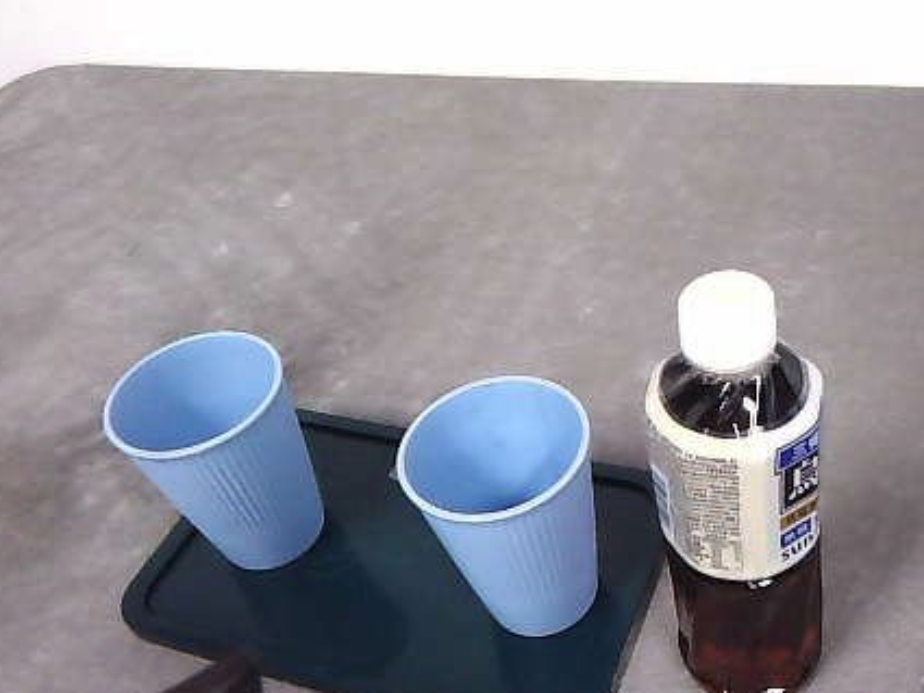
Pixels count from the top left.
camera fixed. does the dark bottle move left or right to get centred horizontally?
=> left
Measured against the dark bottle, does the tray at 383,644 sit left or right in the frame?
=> left
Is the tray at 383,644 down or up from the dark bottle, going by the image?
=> down
